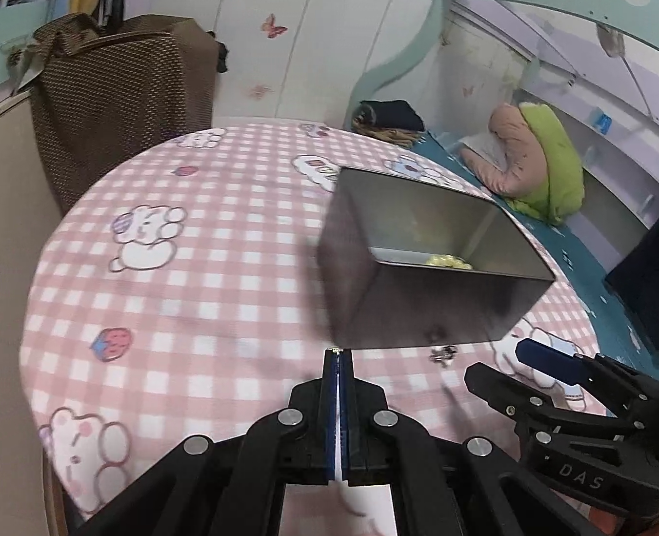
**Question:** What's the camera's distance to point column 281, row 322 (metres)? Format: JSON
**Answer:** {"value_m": 0.175}

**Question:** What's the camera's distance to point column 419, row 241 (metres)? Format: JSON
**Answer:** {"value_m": 0.250}

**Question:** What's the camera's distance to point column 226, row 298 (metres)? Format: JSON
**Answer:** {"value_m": 0.178}

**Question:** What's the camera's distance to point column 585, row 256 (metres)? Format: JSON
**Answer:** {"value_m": 1.208}

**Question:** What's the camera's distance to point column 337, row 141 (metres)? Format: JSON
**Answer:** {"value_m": 0.421}

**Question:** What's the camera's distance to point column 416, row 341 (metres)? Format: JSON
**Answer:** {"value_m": 0.180}

